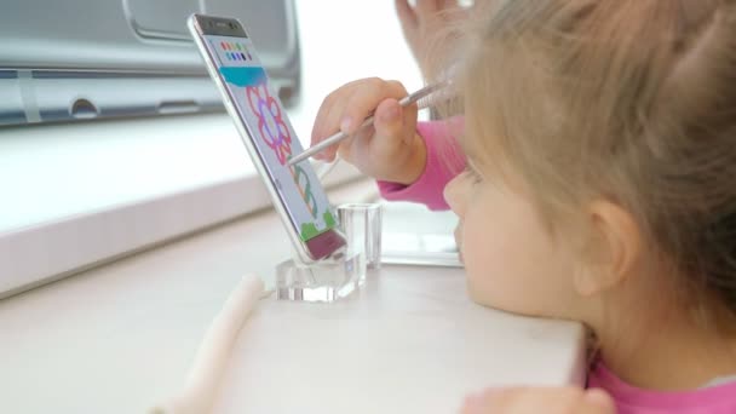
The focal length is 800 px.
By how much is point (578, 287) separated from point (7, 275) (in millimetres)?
372

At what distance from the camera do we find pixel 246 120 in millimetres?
535

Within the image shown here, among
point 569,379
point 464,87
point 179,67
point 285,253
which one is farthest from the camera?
point 179,67

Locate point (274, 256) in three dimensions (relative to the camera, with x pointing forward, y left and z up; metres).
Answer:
(0.70, 0.08, -0.04)

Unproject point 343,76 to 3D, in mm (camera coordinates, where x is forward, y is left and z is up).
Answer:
(1353, 42, 219)

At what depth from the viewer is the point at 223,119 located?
1.09 m

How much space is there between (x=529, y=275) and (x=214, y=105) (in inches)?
24.8

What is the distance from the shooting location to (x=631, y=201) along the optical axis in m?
0.42

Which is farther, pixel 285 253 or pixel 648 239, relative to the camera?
pixel 285 253

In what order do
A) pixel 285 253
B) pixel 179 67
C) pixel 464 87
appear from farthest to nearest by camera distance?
1. pixel 179 67
2. pixel 285 253
3. pixel 464 87

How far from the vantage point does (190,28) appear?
1.81 ft

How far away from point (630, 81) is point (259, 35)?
0.79 meters

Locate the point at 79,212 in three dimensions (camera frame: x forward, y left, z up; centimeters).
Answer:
(62, 22, 0)

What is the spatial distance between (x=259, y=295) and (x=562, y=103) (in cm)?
23

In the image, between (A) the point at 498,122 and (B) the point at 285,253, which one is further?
(B) the point at 285,253

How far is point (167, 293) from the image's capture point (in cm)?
57

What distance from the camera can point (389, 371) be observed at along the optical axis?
0.41 meters

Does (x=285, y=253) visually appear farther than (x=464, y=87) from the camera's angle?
Yes

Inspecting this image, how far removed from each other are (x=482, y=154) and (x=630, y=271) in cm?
11

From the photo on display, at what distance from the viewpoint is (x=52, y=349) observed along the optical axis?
453 millimetres

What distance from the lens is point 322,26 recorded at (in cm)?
131

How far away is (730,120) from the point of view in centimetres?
40

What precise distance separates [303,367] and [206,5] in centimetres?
67
